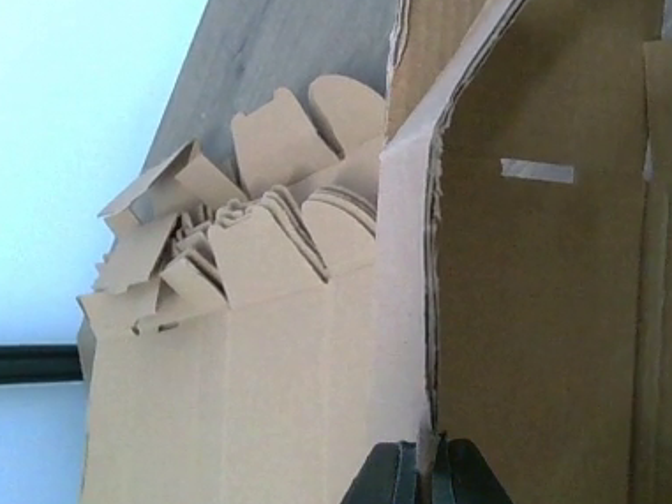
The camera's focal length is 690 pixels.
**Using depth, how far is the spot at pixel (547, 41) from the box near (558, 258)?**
That's roughly 5.2 centimeters.

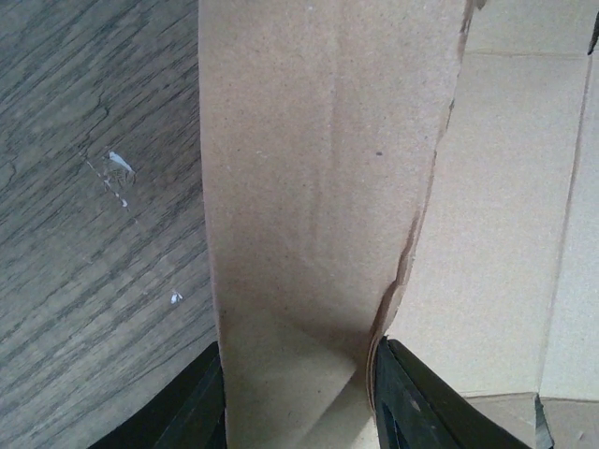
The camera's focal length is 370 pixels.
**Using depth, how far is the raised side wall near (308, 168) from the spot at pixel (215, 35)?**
That's roughly 3.1 centimeters.

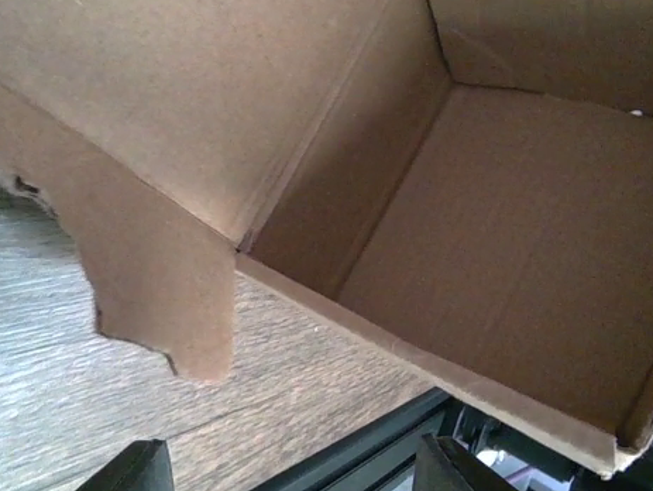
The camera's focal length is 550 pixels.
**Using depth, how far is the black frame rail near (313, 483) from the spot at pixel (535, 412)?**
That's roughly 16.6 centimeters.

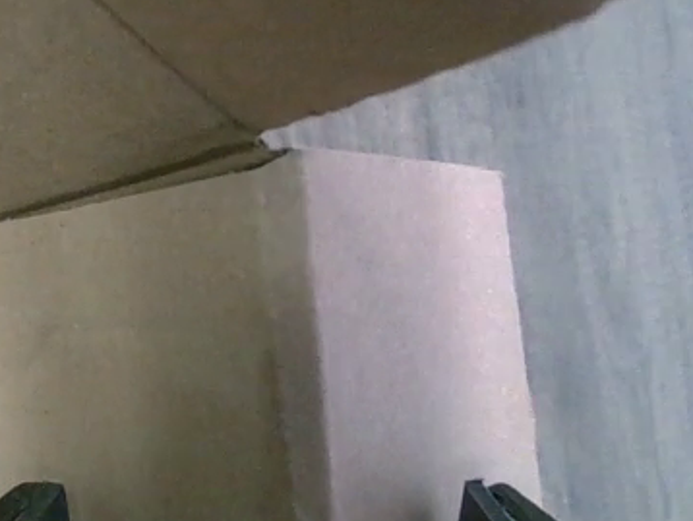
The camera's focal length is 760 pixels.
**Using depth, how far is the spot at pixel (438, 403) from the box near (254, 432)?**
That's roughly 3.0 centimeters.

